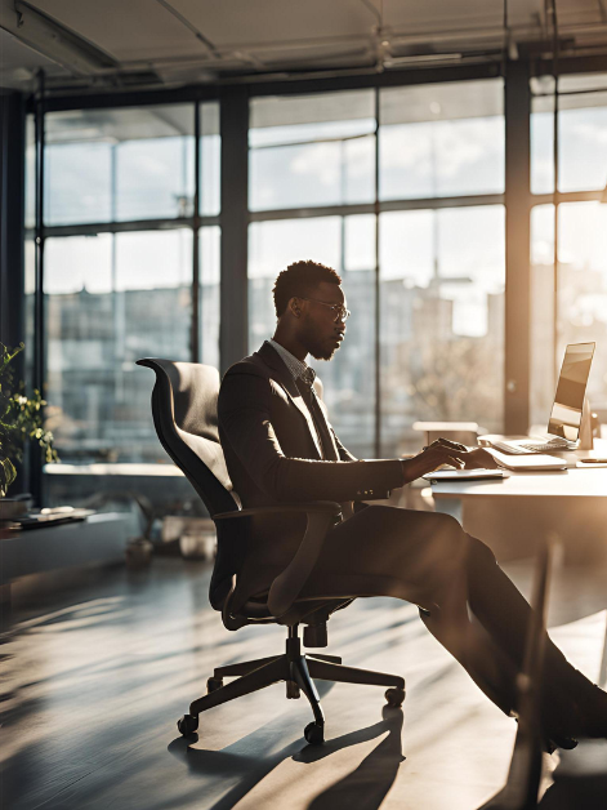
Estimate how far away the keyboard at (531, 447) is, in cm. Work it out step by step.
Edge pixels: (489, 446), (570, 446)
Actual span ≈ 31.9 cm
Apparent span = 570 - 489 = 81 px
Focal length ≈ 870 px
Distance = focal length · actual span / apparent span = 870 · 31.9 / 81 = 342.6 cm
